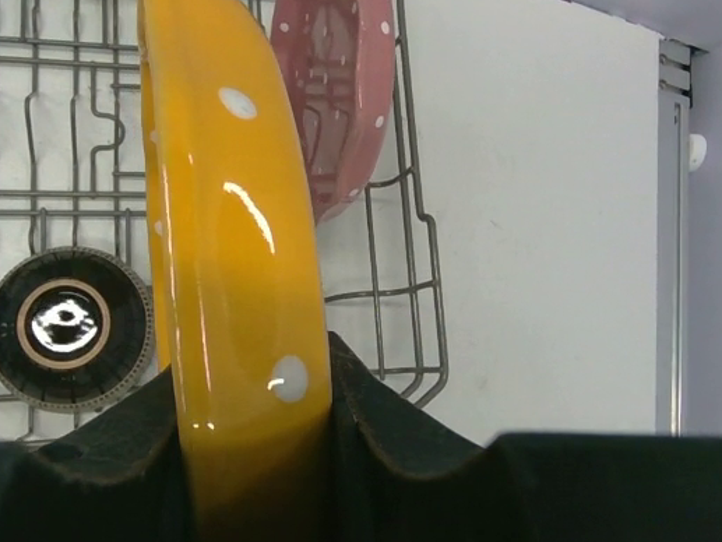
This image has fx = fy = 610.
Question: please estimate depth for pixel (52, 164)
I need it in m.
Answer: 0.414 meters

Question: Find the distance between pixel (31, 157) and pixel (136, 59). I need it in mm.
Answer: 112 millimeters

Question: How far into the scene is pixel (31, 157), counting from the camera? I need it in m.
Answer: 0.404 meters

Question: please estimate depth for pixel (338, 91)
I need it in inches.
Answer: 13.6 inches

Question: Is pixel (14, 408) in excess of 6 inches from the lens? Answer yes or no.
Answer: yes

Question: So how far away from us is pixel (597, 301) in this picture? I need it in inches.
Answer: 23.0 inches

